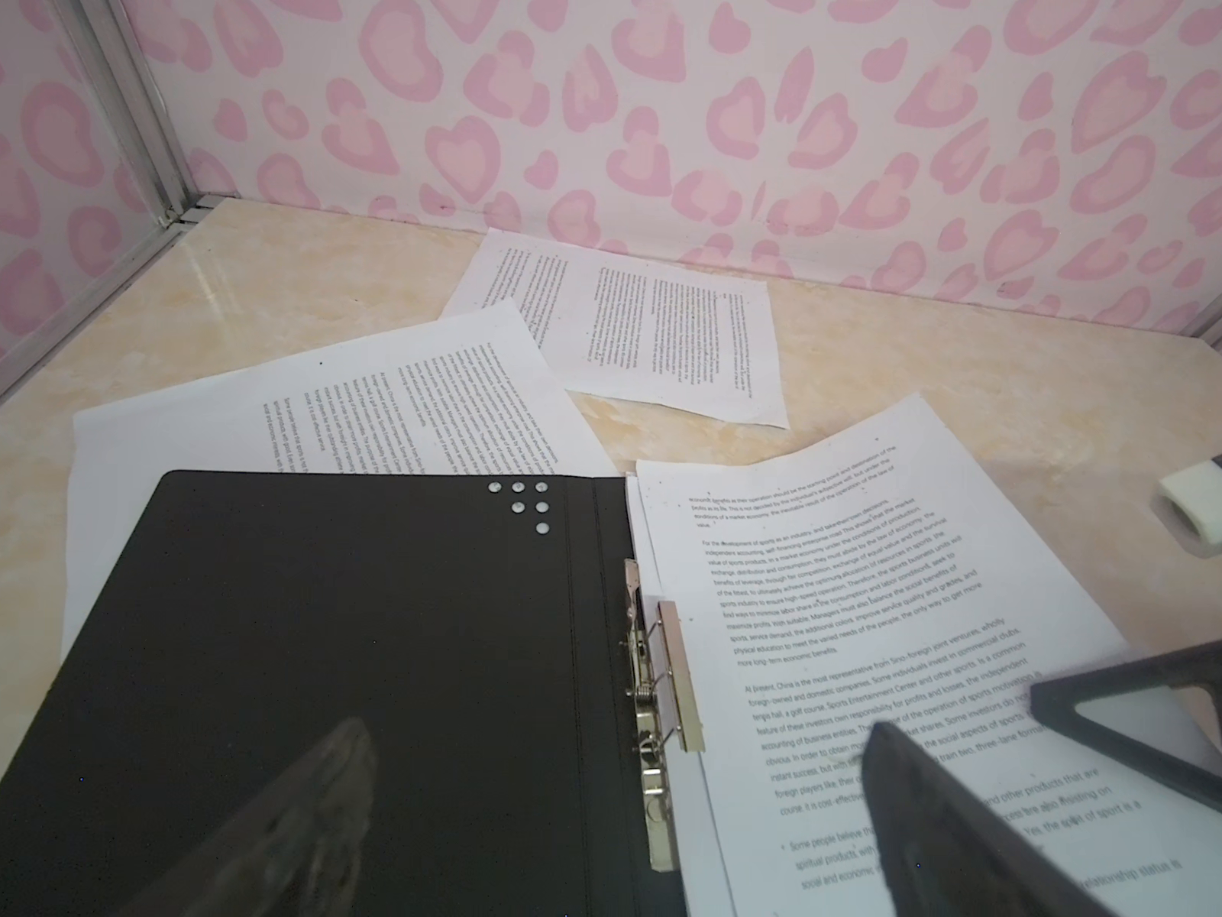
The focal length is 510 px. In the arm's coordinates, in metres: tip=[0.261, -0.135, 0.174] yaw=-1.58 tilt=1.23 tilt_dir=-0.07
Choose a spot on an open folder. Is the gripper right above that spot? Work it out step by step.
Open folder: pixel (333, 620)
Where the gripper would land: (542, 878)
Error right in the image ≈ -0.115 m
Error up in the image ≈ 0.098 m
Image right, in the arm's axes = (cos(yaw), sin(yaw)) = (cos(-1.58), sin(-1.58)) = (-0.009, -1.000)
Image up, in the arm's axes = (-sin(yaw), cos(yaw)) = (1.000, -0.009)
Move = error right × image right + error up × image up = -0.115 × (-0.009, -1.000) + 0.098 × (1.000, -0.009) = (0.099, 0.114) m
New position = tip + move = (0.261, -0.135) + (0.099, 0.114) = (0.360, -0.021) m
Length of the move = √(0.099² + 0.114²) = 0.151 m
Lined up (within 0.02 m)? 0.151 ≥ 0.02, so no
